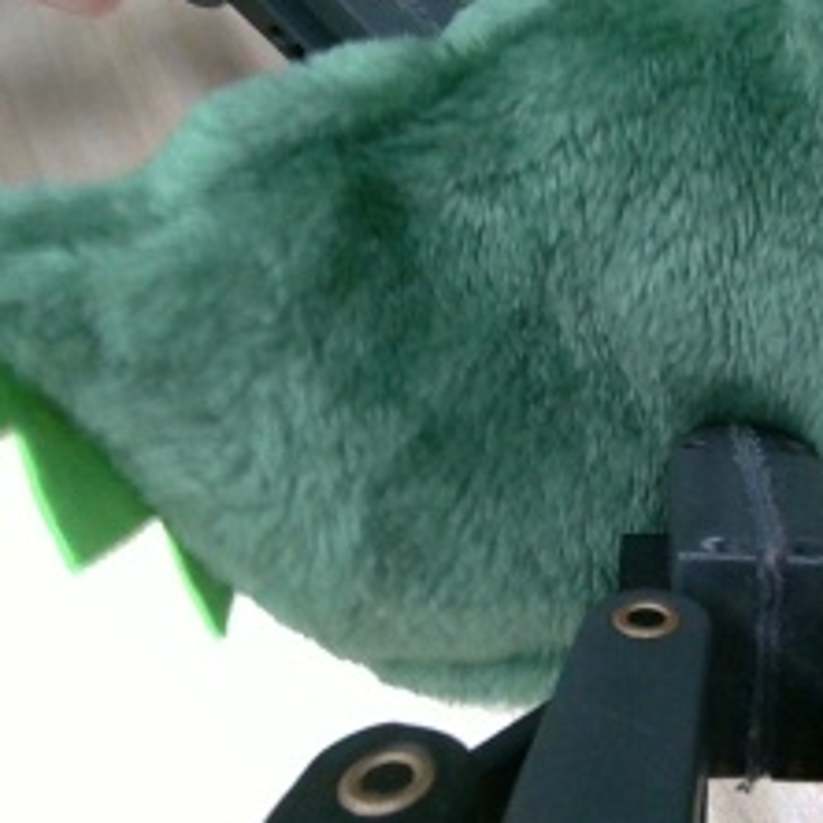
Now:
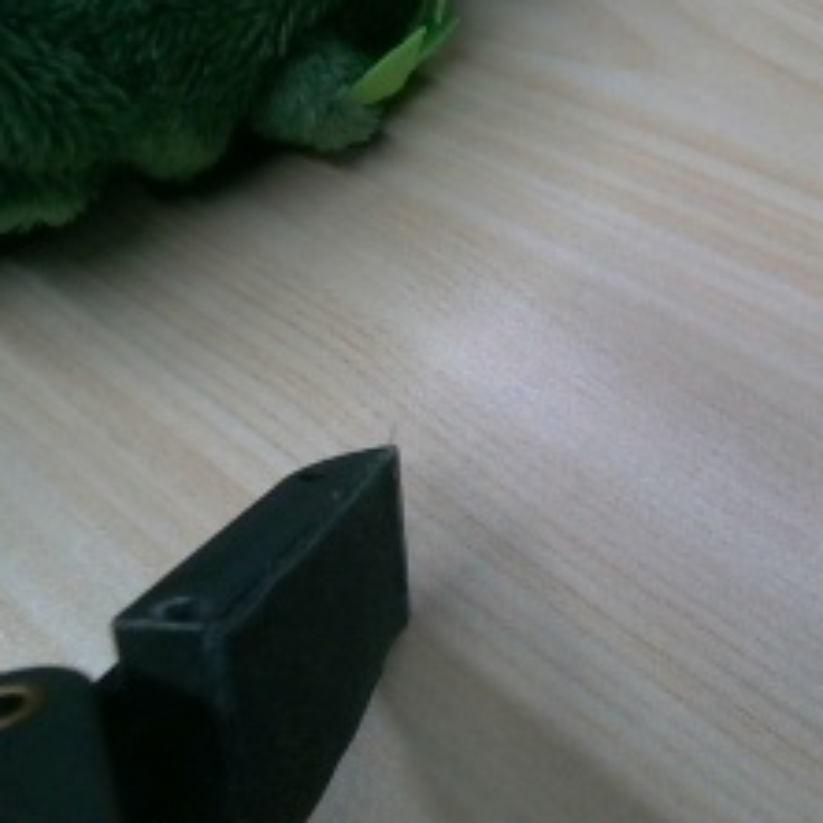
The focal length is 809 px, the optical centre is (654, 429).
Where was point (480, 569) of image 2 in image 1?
out of view
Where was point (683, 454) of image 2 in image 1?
out of view
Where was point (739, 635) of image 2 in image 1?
out of view
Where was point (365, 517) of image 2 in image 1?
on the gripper
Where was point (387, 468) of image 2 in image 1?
on the gripper
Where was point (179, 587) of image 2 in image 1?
on the gripper
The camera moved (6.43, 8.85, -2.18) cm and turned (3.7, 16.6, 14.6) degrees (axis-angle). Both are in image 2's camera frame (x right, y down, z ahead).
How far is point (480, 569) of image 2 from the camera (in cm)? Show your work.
Match in image 1: out of view, so can't triangulate
Depth by eye ≈ 10.5 cm
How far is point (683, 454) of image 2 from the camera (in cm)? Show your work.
Match in image 1: out of view, so can't triangulate
Depth by eye ≈ 11.3 cm
